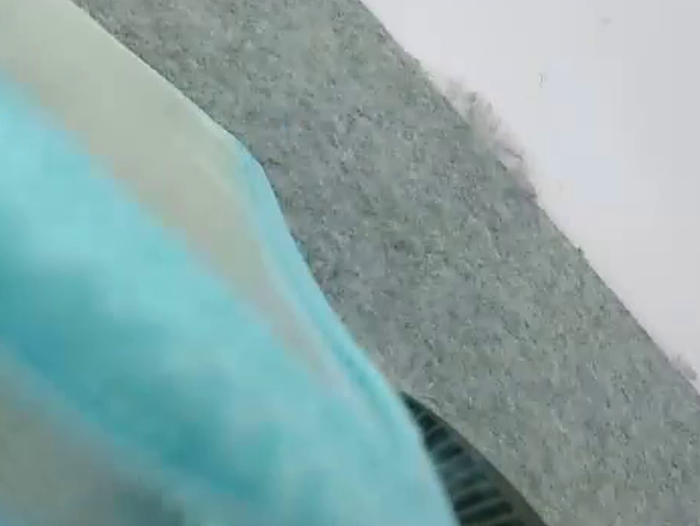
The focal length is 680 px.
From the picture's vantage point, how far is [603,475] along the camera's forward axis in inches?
10.31

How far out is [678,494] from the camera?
0.28 m

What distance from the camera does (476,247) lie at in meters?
0.29

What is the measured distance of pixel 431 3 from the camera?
1.047ft

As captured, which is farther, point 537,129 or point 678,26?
point 537,129

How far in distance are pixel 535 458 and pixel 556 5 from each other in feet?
0.62

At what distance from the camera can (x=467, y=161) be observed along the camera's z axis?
325 millimetres

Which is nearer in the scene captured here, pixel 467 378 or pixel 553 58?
pixel 467 378

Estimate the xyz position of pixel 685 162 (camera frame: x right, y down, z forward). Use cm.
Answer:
(14.5, -4.3, 30.5)

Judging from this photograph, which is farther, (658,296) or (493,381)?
(658,296)

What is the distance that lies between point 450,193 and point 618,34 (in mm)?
94

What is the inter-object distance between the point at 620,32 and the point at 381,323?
0.541 ft

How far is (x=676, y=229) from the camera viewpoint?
0.32 meters

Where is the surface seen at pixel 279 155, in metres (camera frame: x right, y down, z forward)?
(-0.026, -0.040, 0.253)

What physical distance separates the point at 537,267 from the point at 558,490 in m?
0.11

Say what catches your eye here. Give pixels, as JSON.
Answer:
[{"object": "pouch", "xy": [52, 317]}]

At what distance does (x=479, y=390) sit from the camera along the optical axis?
24.7 centimetres

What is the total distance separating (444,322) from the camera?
0.26 meters
